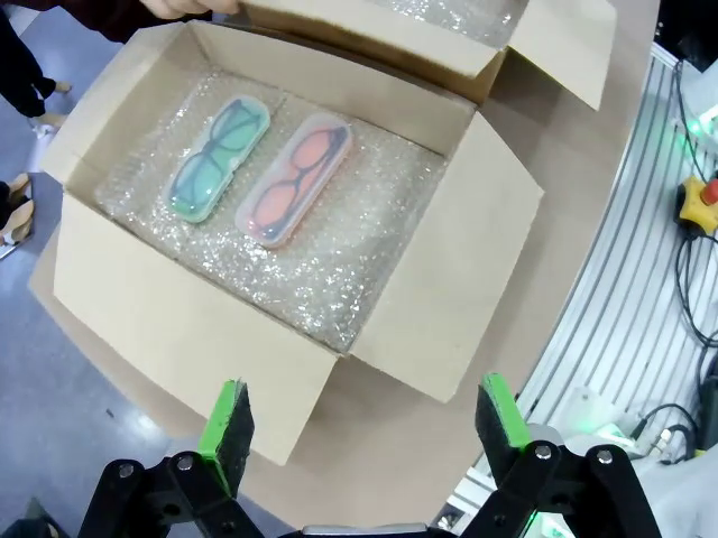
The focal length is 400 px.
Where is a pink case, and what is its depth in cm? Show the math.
Position in the image: (297, 178)
Edge pixels: (252, 238), (337, 116)
Apparent span = sqrt((337 - 252)**2 + (238 - 116)**2) = 149 px
Physical span ~ 16.8 cm
Depth = focal length * physical span / apparent span = 400 * 16.8 / 149 = 45.1 cm
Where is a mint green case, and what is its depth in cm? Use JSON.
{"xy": [219, 157], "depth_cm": 41.9}
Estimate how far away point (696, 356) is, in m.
0.533
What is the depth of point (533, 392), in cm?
54.0
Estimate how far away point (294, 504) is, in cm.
37.6
